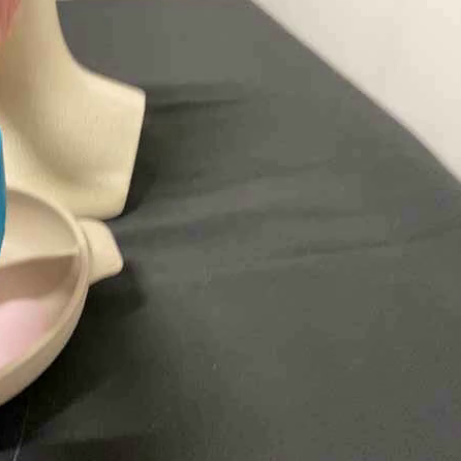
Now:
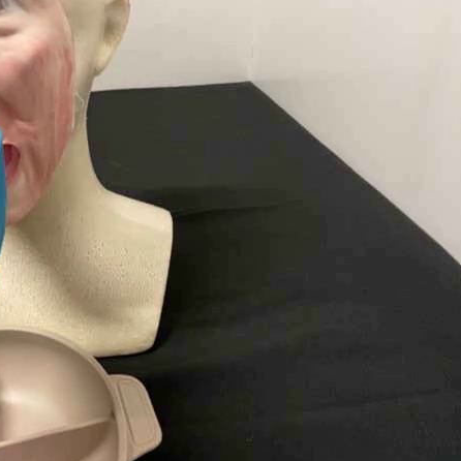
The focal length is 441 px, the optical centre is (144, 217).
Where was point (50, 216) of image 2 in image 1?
[16, 77]
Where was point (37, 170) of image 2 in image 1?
out of view
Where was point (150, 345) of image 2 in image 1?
[119, 211]
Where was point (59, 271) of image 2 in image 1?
[29, 136]
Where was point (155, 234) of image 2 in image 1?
[126, 107]
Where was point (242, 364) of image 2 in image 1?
[206, 225]
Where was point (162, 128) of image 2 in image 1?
[144, 31]
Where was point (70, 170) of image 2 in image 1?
[35, 26]
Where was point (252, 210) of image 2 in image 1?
[229, 102]
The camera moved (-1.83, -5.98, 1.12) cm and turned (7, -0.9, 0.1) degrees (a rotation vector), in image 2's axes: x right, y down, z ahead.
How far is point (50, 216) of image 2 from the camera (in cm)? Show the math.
Match in image 1: (16, 77)
Lens distortion: small
Corrected for the turn = (16, 77) rotated by (-7, 0.9, -0.1) degrees = (27, 135)
Shift in y = 135 - 216 = -81 px
Pixels from centre = 135 - 217 = -82 px
Depth = (focal length * move down - pixels from centre * move ahead) / shift = (441 * (-5.98) - (-82) * 1.12) / (-81) = (-2637.18 - (-91.84)) / (-81) = -2545.34 / (-81) = 31.4 cm
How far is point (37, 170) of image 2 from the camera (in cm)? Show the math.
Match in image 1: out of view, so can't triangulate
Depth ≈ 26.0 cm
